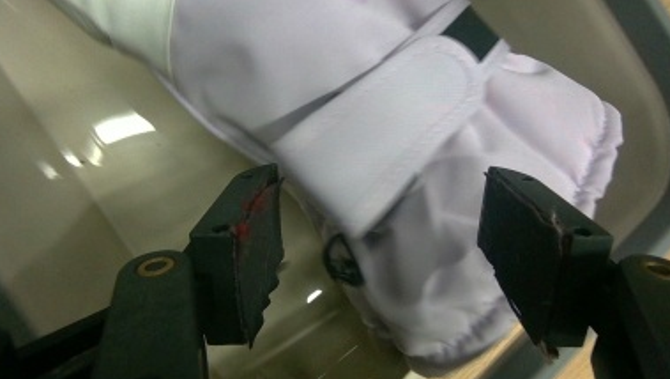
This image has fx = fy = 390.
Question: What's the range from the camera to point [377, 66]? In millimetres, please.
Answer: 90

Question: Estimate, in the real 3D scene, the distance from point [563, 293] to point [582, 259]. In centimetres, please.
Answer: 0.8

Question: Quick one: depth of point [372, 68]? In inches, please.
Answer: 3.6

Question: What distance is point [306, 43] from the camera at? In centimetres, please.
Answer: 9.0

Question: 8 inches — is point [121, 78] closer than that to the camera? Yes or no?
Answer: yes

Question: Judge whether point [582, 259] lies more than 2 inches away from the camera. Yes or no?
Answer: yes

